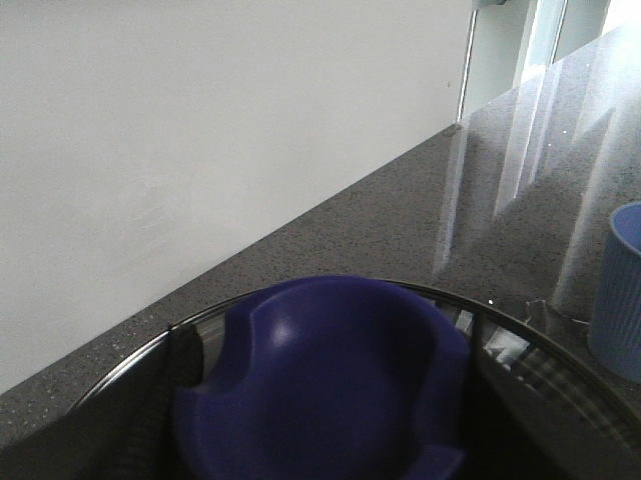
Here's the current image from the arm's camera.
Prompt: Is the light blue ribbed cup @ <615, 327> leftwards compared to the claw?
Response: Nope.

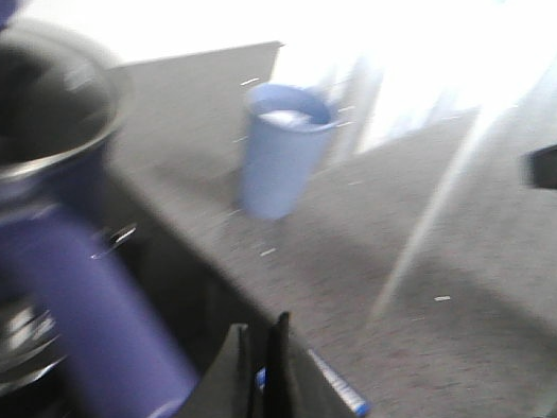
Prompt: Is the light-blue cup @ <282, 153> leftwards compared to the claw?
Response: Nope.

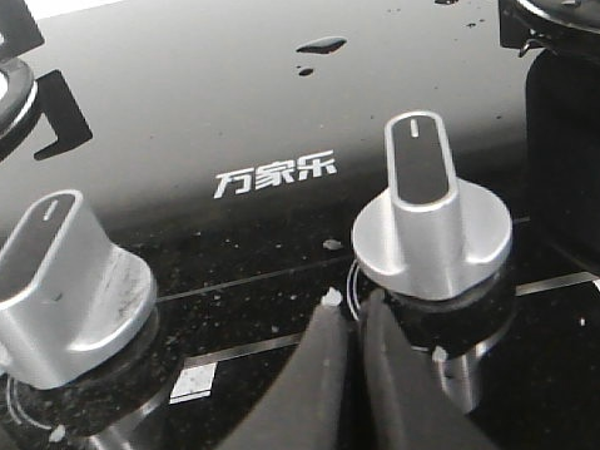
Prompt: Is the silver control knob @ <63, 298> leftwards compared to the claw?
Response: Yep.

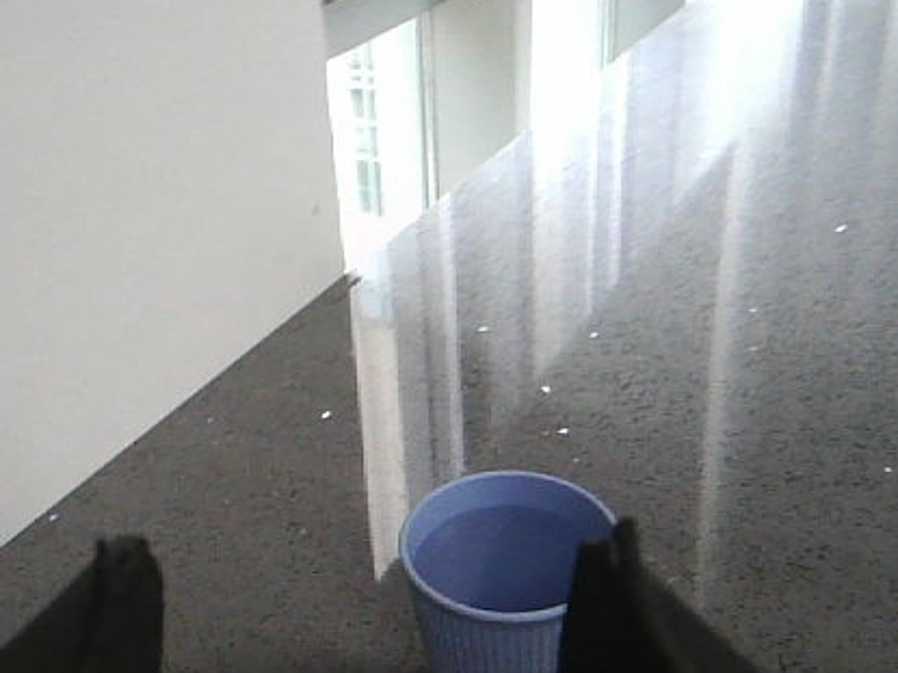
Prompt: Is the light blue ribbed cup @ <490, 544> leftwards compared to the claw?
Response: Nope.

